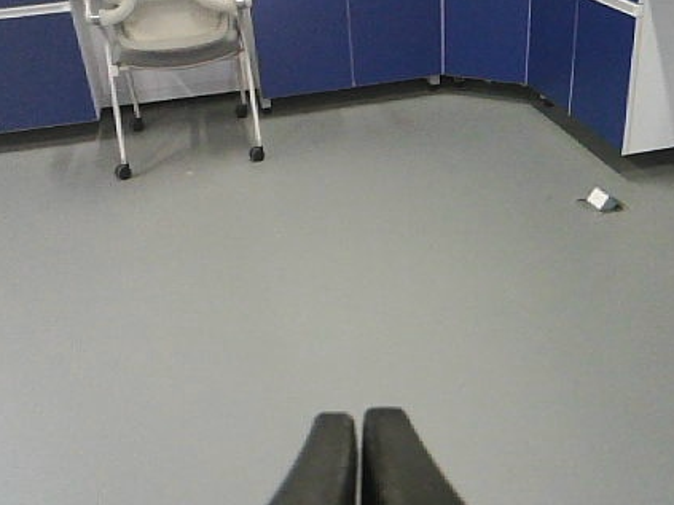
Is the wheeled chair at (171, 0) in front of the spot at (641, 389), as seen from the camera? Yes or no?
no
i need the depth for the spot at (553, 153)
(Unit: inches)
Around 102.6 inches.
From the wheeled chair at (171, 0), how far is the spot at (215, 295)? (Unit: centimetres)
Estimated: 107.6 centimetres.
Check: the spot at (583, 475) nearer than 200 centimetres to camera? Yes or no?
yes
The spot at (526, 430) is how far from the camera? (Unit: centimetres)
Maybe 148.9 centimetres.
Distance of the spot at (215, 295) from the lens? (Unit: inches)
Roughly 79.1 inches from the viewpoint.
